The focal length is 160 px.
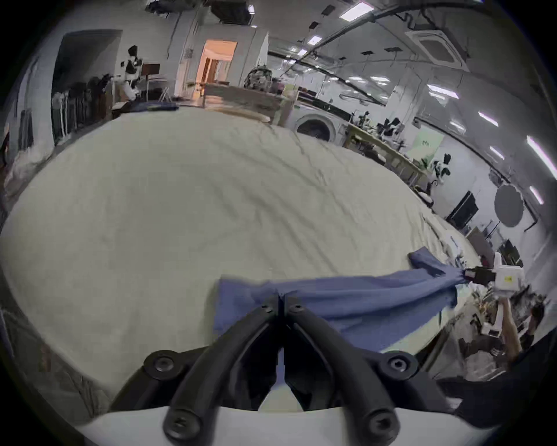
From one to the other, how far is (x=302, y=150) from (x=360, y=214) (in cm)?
37.8

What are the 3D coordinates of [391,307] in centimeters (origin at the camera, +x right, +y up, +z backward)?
(18.5, -13.8, -20.7)

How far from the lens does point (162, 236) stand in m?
0.204

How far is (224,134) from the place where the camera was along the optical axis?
1.696 feet

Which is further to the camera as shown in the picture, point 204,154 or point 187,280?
point 204,154

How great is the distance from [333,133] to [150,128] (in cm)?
157.5

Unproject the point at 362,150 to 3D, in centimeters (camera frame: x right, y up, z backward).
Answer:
(246.0, 214.6, -418.1)

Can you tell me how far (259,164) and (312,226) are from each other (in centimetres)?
22.9

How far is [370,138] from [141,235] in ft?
6.595

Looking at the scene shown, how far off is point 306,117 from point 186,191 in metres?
1.478

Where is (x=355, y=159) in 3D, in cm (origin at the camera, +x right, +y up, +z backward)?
(47.5, 39.6, -90.4)

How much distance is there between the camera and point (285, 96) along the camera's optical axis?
52.58 inches

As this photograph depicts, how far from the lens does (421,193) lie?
2.985 metres

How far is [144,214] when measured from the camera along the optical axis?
213 mm

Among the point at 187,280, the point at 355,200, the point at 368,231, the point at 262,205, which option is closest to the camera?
the point at 187,280

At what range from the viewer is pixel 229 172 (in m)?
0.358

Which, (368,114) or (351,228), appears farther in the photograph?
(368,114)

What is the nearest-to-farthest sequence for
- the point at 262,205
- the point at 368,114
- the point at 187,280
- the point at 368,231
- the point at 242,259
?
the point at 187,280 → the point at 242,259 → the point at 262,205 → the point at 368,231 → the point at 368,114

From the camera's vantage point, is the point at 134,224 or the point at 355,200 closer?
the point at 134,224

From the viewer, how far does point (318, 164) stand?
585mm

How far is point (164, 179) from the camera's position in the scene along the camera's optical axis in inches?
10.90

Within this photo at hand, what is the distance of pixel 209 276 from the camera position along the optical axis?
195 mm

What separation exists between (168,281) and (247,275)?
4.14 inches
